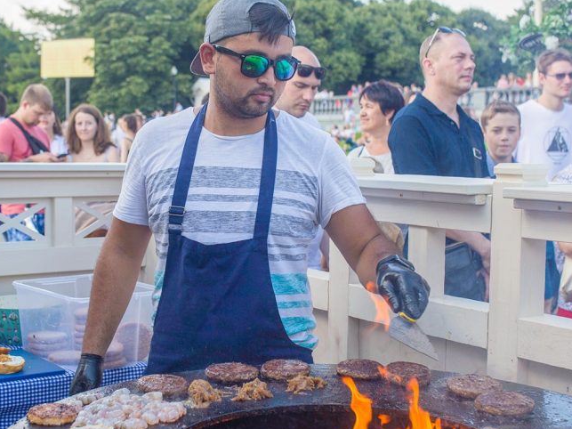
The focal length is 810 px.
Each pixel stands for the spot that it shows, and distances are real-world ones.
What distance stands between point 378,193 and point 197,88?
48.4m

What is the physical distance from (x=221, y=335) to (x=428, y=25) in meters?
58.9

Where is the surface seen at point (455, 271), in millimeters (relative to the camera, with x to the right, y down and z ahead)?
(741, 246, 3507)

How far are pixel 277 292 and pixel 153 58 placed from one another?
45.3 meters

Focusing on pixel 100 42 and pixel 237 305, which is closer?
pixel 237 305

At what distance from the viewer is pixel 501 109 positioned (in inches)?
217

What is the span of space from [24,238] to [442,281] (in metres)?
4.32

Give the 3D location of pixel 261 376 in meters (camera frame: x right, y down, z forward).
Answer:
(-0.07, 0.48, 2.39)

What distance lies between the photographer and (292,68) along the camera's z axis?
102 inches

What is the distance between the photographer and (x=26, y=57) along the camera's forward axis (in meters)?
56.1

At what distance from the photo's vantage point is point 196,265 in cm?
254

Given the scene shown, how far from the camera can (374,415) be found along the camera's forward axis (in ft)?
7.07

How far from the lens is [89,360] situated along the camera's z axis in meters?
2.65

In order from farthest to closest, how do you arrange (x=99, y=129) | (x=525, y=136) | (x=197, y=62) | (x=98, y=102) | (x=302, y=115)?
(x=98, y=102) > (x=99, y=129) > (x=525, y=136) > (x=302, y=115) > (x=197, y=62)

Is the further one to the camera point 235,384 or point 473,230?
point 473,230

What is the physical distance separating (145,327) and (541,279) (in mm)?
1963

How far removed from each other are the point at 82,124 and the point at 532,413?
5.85 meters

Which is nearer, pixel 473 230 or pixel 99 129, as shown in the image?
pixel 473 230

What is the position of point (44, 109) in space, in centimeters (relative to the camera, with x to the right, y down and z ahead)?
(-199, -87, 669)

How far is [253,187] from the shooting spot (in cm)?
259

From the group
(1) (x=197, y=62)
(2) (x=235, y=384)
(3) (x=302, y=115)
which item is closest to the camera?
(2) (x=235, y=384)

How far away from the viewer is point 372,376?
7.68 feet

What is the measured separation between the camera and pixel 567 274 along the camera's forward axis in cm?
345
